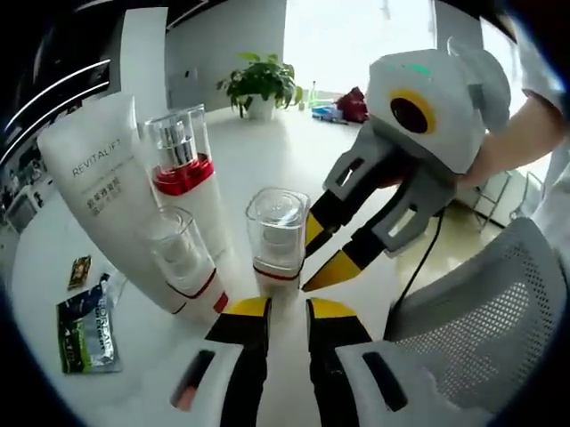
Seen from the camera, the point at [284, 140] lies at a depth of 53.7 centimetres.
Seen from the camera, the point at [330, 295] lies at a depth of 17.6 centimetres.
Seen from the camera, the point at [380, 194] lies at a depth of 32.8 centimetres.
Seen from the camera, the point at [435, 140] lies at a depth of 6.9 centimetres.
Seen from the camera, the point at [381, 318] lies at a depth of 15.2 centimetres.
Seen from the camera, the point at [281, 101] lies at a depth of 78.1 centimetres.
